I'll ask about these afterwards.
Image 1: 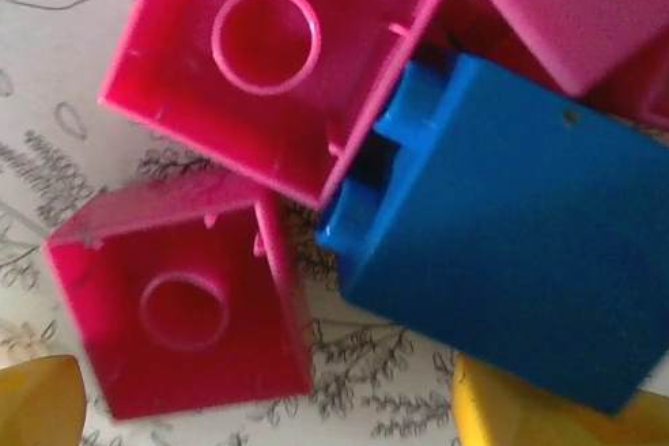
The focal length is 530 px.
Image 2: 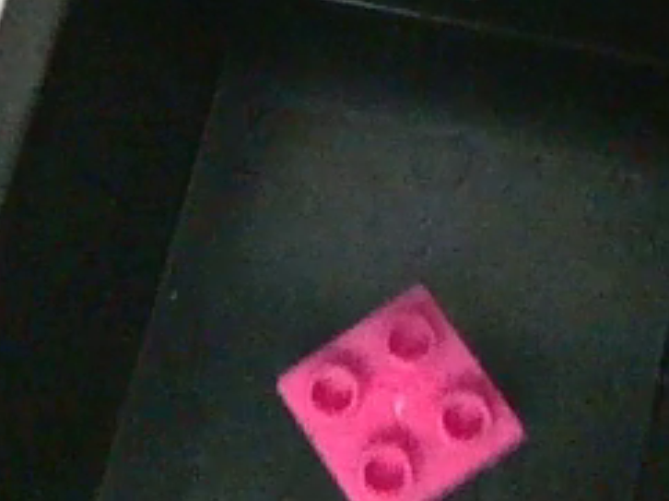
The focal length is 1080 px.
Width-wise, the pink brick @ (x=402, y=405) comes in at 33 millimeters.
